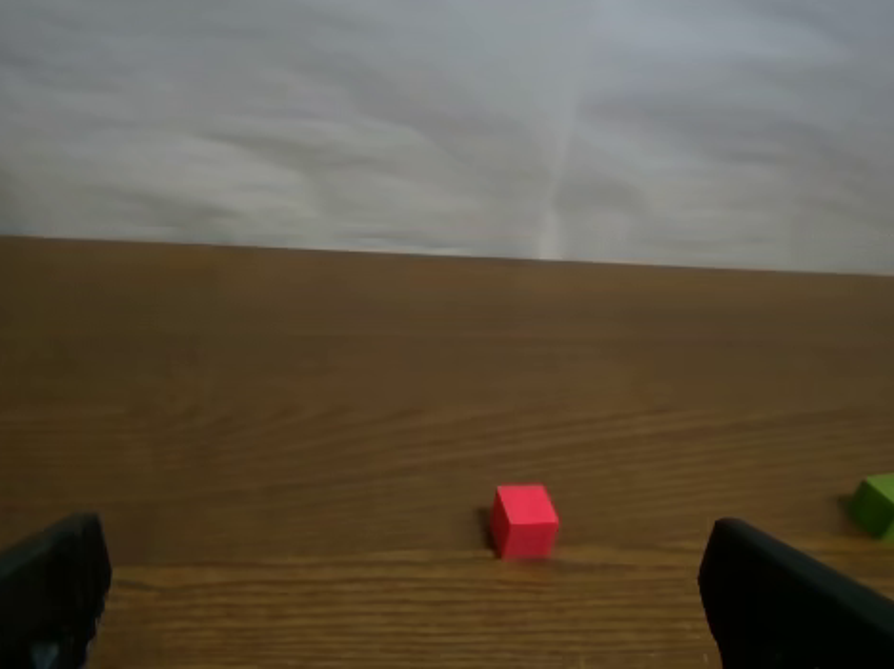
Question: In image pixel coordinates, with x growing rightward, does the green cube located at (891, 506) have a smaller x value than the red cube located at (521, 515)? Answer in JSON.
Answer: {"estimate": "no"}

Question: If I exchange the positions of the green cube located at (891, 506) and the red cube located at (521, 515), which way does the red cube located at (521, 515) travel in this photo, right or left? Answer in JSON.
Answer: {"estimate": "right"}

